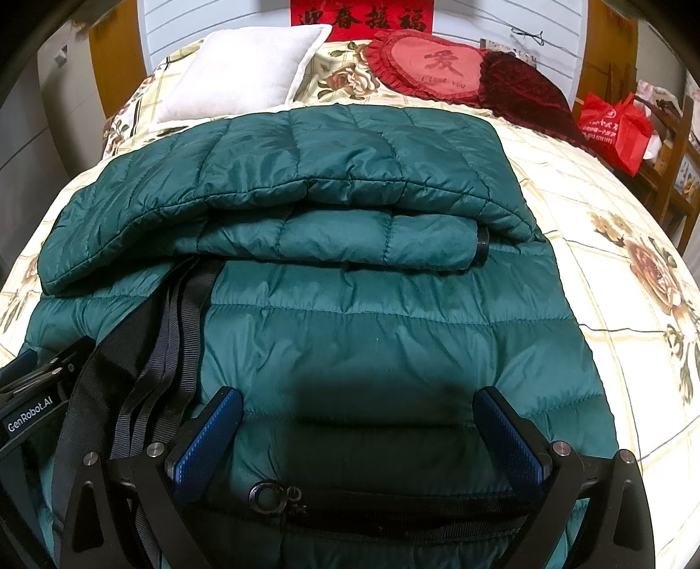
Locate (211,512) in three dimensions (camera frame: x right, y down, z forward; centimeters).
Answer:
(-4.9, 7.6, 6.0)

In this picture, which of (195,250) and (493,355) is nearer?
(493,355)

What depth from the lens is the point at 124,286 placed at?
13.0 cm

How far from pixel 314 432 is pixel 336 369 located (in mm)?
25

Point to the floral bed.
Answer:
(619, 246)

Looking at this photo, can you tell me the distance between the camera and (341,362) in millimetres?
99

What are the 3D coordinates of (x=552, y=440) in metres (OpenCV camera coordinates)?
(0.080, 0.059, 0.072)

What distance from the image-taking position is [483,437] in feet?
0.259

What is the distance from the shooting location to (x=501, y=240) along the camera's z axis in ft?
0.462

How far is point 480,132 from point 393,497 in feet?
0.748

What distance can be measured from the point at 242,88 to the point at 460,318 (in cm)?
68.7

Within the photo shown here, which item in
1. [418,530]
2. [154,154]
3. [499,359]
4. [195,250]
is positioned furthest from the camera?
[154,154]

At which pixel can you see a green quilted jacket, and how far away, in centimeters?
[352,317], 11.3 centimeters

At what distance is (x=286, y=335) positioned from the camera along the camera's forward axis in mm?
107

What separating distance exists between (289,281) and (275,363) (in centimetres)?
4.1

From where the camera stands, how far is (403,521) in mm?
61

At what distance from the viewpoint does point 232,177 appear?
106mm

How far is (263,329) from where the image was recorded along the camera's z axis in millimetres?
109

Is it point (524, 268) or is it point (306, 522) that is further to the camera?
point (524, 268)
